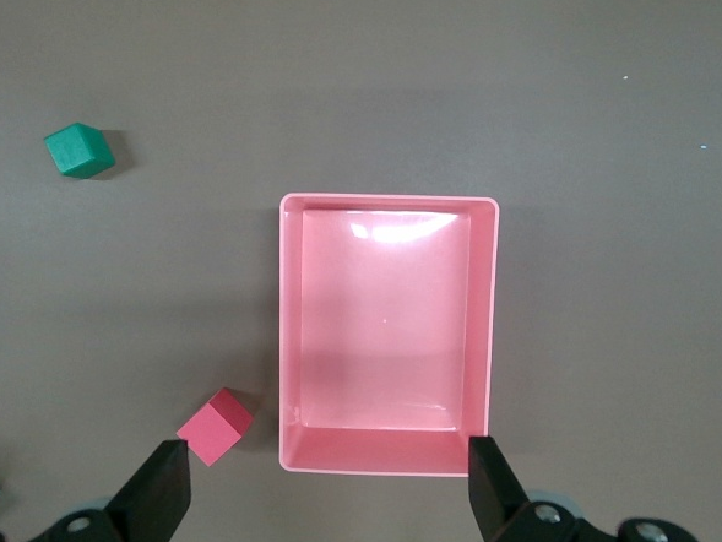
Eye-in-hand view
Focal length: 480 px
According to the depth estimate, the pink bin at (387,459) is 22.6 inches from the camera.
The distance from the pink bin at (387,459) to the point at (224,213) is 14.7 inches.
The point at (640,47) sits 23.1 inches from the camera.
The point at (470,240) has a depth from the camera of 24.3 inches.
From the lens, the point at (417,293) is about 24.6 inches away.
